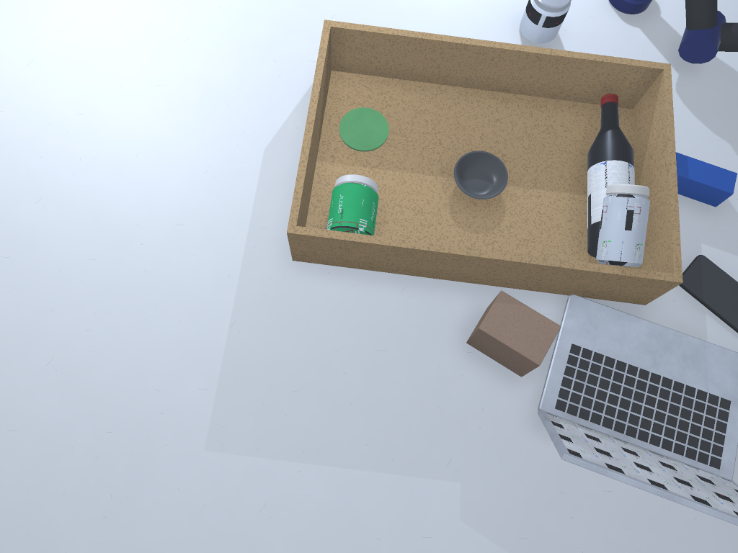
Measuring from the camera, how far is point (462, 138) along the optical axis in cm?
112.6

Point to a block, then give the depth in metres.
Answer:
(703, 181), 1.063 metres

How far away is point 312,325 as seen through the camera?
39.45 inches

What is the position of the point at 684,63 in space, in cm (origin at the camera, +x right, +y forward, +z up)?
(61.9, 120.9, 41.9)

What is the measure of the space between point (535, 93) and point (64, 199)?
865 millimetres

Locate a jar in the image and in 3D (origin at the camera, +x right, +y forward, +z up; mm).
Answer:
(354, 205), at (-24, 986, 114)

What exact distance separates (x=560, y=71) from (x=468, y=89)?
0.551 feet

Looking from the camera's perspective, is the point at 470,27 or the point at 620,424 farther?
the point at 470,27

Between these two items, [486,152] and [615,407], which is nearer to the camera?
[615,407]

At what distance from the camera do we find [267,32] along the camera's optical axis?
1.188m

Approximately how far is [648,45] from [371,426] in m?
0.920

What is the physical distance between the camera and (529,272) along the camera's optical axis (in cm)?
96.1

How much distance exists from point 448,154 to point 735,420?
2.097 feet

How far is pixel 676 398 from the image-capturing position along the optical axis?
3.204 feet

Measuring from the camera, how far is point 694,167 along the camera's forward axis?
107.1cm

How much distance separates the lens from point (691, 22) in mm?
1129

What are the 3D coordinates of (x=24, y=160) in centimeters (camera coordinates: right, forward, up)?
(-60.2, 107.5, 20.2)

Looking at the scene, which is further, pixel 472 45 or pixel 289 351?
pixel 472 45

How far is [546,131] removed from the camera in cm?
113.9
